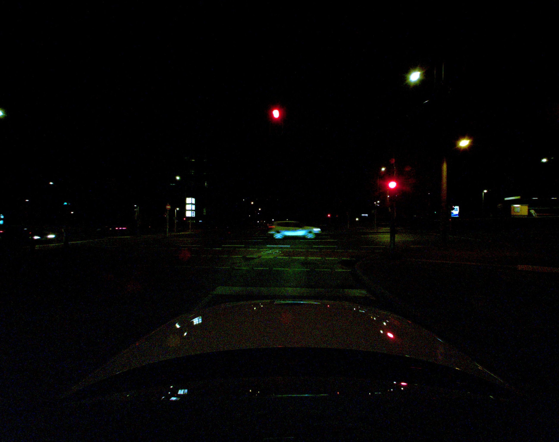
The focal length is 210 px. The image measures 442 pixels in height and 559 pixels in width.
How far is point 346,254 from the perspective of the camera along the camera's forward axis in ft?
32.6

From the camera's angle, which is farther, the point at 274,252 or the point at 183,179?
the point at 183,179

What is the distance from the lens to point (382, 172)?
48.8 meters

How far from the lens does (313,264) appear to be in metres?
7.64

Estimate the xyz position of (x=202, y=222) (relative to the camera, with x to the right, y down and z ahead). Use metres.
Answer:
(-21.16, 0.60, 54.87)

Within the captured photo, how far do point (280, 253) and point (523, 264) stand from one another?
842 centimetres

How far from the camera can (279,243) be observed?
49.0 ft

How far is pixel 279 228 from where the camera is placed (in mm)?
17990

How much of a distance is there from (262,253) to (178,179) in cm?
5918

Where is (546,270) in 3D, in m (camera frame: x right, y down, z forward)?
(7.05, 1.34, 5.61)

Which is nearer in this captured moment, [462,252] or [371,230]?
[462,252]

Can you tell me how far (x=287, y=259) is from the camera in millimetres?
8562

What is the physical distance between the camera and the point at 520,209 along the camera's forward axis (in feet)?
104

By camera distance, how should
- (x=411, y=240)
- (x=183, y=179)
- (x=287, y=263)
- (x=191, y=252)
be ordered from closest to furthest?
(x=287, y=263)
(x=191, y=252)
(x=411, y=240)
(x=183, y=179)

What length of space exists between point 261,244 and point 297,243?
247cm

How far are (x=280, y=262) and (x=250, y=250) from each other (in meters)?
3.84

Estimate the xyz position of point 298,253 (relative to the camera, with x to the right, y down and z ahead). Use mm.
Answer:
(728, 1630, 10337)

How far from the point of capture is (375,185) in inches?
1905

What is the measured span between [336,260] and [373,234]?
13.9 metres

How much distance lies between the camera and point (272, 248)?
12135 millimetres

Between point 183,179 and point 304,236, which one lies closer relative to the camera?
point 304,236

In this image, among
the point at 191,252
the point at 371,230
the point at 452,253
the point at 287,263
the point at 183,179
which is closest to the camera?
the point at 287,263

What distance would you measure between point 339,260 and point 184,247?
941 centimetres
